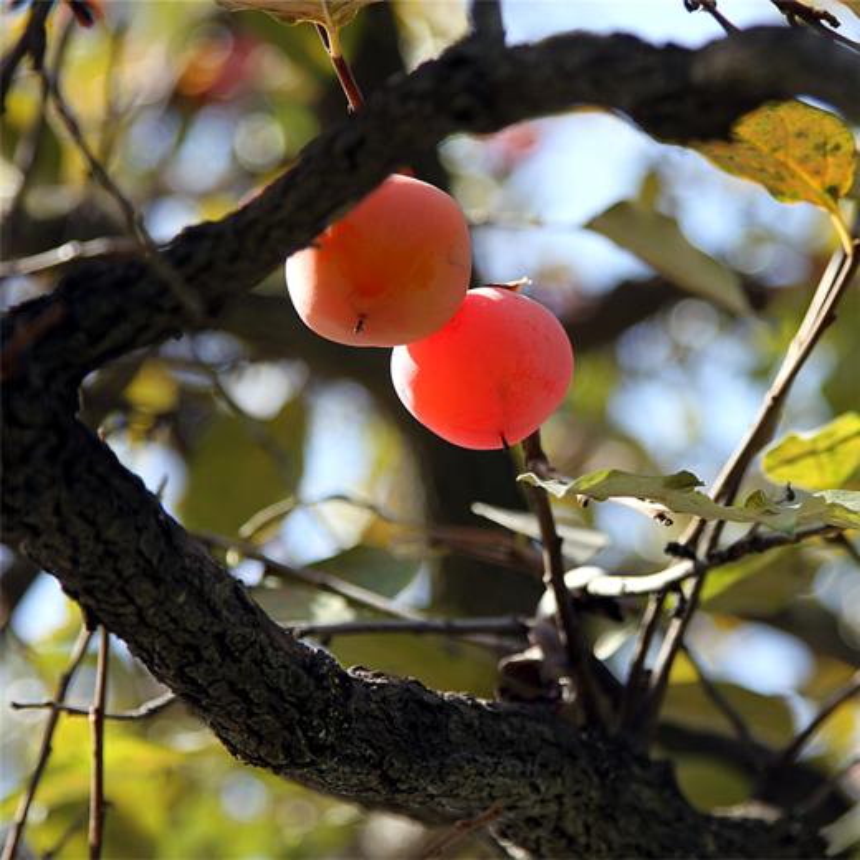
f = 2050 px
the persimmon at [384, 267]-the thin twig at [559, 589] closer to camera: persimmon
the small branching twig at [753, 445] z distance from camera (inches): 30.3
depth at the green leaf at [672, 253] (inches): 34.9
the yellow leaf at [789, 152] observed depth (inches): 28.7
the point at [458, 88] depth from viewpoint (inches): 21.0
